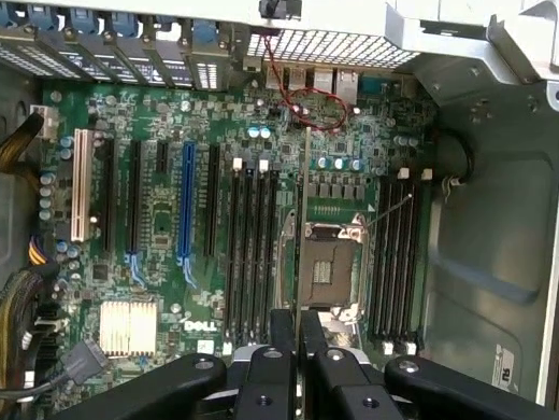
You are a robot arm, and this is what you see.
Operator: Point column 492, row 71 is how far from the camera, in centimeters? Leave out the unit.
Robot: 22.9
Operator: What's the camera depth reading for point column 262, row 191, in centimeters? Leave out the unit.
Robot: 34.7
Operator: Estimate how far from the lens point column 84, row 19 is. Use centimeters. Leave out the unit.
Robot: 20.1
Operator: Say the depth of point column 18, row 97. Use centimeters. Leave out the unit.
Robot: 30.0
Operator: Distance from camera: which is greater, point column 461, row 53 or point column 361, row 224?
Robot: point column 361, row 224
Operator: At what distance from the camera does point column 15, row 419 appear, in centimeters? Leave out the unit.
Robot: 29.5
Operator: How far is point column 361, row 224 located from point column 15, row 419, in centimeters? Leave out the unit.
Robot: 30.3
